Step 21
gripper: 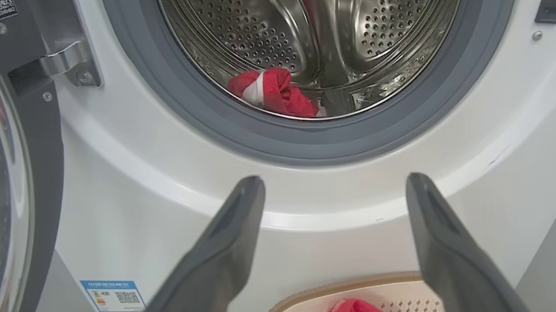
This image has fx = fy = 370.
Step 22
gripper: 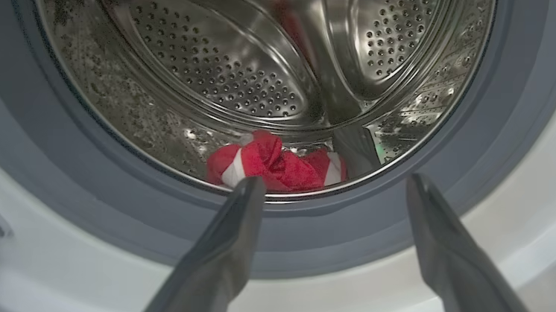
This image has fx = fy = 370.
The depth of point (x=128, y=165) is 29.6 centimeters.
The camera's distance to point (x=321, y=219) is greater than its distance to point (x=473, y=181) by 5.5 centimeters.
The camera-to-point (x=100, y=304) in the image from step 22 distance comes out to 29.3 centimeters.
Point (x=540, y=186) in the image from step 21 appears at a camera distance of 36.4 centimeters.
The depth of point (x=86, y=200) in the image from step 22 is 25.3 centimeters.
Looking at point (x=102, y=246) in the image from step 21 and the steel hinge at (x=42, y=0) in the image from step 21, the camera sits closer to the steel hinge at (x=42, y=0) in the image from step 21.
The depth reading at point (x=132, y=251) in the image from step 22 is 28.0 centimeters.
